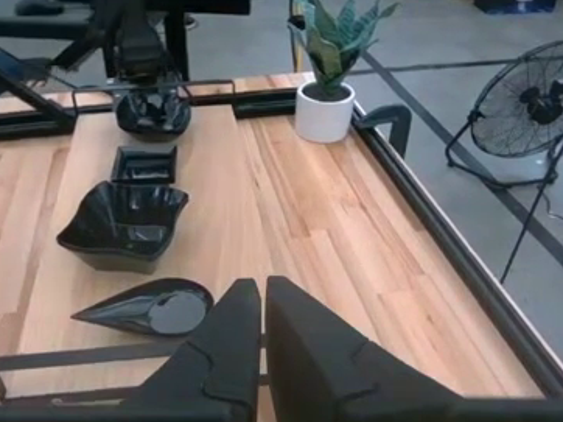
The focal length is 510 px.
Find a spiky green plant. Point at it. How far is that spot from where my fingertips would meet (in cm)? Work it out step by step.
Where the fingertips would meet: pixel (263, 298), depth ≈ 10.9 cm
Spiky green plant: pixel (335, 39), depth ≈ 74.6 cm
Forward = object depth - fingertip depth = 74.6 - 10.9 = 63.7 cm
Right of the fingertips ≈ 16.9 cm
Down from the fingertips ≈ -27.4 cm
Straight-line distance = sqrt(forward^2 + right^2 + down^2) = sqrt(63.7^2 + 16.9^2 + (-27.4)^2) = 71.4 cm
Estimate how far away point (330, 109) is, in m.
0.817
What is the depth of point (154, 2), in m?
1.130
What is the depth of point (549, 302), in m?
1.672
